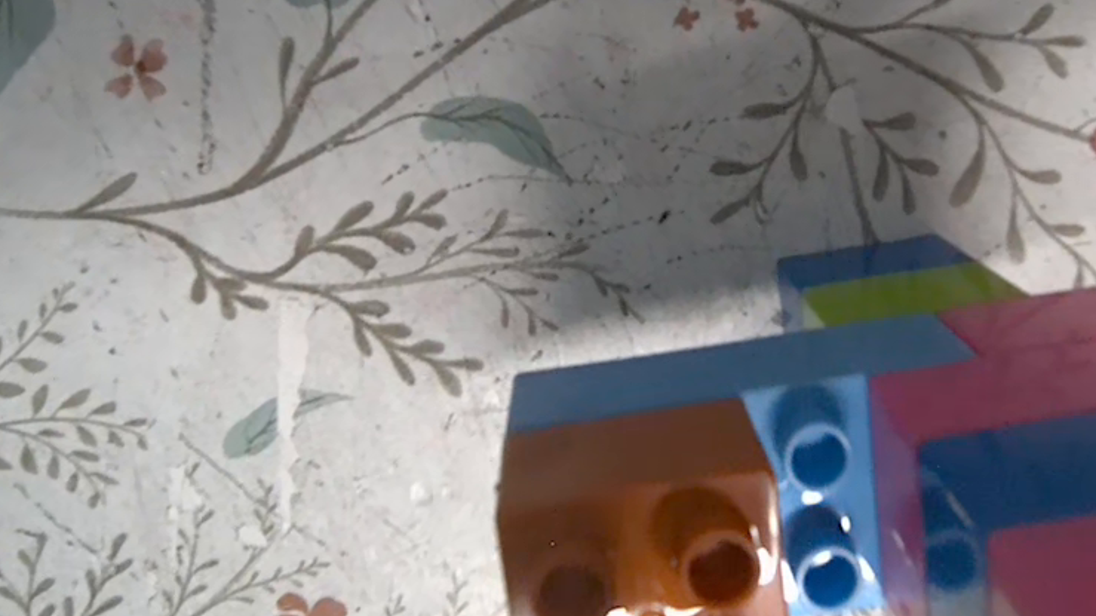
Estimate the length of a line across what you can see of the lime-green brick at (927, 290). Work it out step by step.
Physical size ≈ 3.1 cm
Endpoints: (803, 309), (1003, 280)
Apparent size = √((1003 - 803)² + (309 - 280)²) = 202 px
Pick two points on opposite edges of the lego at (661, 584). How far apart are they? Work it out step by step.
Physical size ≈ 3.0 cm
Endpoints: (509, 606), (779, 568)
Apparent size = √((779 - 509)² + (606 - 568)²) = 273 px
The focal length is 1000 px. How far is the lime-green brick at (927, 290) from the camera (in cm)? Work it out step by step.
Depth = focal length × physical size / apparent size = 1000 × 3.1 / 202 = 15.3 cm
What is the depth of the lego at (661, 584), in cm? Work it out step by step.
Depth = focal length × physical size / apparent size = 1000 × 3.0 / 273 = 11.0 cm
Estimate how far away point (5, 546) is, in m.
0.18
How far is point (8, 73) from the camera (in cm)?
17.1
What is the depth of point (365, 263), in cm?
18.1
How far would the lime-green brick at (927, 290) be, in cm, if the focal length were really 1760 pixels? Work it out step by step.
Depth = focal length × physical size / apparent size = 1760 × 3.1 / 202 = 27.0 cm
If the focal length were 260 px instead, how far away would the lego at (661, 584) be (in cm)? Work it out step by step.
Depth = focal length × physical size / apparent size = 260 × 3.0 / 273 = 2.9 cm
